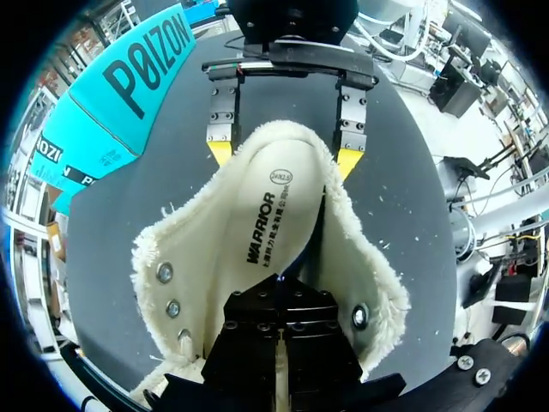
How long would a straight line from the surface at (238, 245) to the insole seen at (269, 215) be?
approx. 2.8 cm
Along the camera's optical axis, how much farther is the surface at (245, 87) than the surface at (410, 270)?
approx. 7.1 cm
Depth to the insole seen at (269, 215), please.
approx. 11.3 cm
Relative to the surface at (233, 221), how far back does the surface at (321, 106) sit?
approx. 7.1 cm
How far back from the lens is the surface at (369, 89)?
approx. 10.1 cm
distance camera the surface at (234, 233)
approx. 11.2 cm
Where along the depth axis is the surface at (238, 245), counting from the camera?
approx. 11.1 cm
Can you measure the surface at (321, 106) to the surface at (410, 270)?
approx. 20.0 cm
